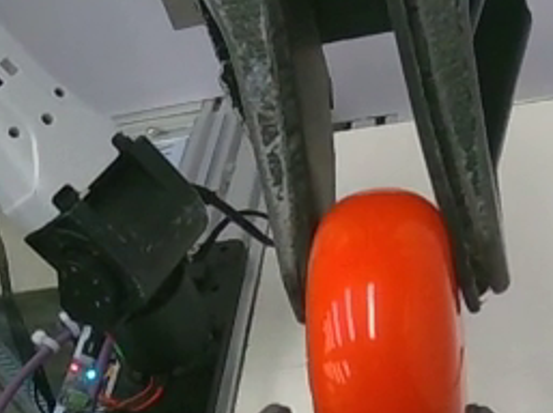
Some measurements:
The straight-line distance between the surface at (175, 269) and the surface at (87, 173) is 3.2 in.
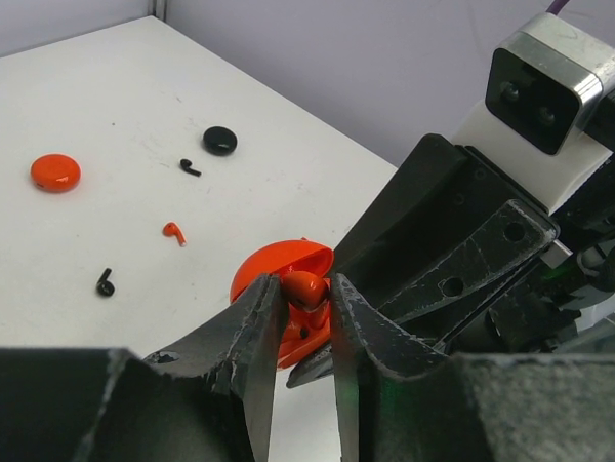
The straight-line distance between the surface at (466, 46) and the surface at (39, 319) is 25.2 in.
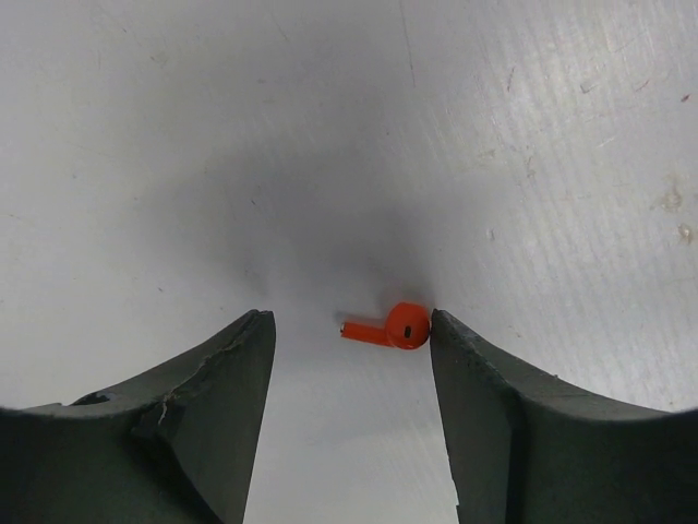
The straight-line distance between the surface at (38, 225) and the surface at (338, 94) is 5.1 in.
